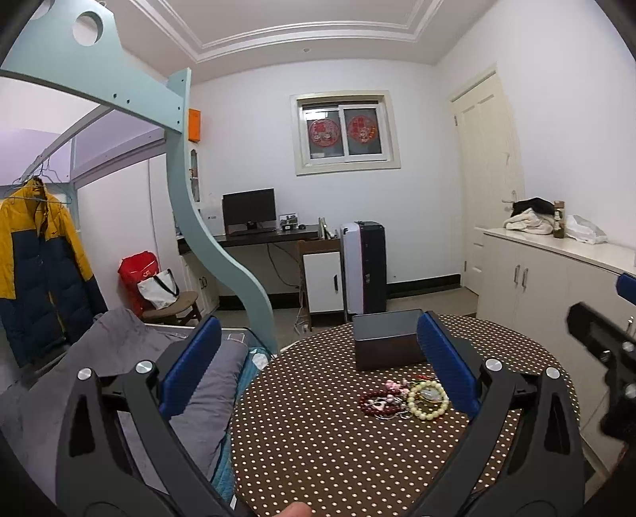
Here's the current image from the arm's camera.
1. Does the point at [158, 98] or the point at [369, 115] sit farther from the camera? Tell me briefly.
The point at [369, 115], it's more distant.
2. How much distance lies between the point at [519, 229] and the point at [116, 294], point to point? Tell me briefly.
About 263.5 cm, straight-line.
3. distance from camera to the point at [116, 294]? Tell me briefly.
Its depth is about 123.1 cm.
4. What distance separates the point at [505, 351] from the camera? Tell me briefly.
It's 33.5 cm away.
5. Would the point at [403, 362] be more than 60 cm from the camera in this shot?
no
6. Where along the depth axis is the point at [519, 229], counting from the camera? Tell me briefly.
It's about 113.5 cm away.
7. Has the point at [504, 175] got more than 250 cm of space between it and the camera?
no
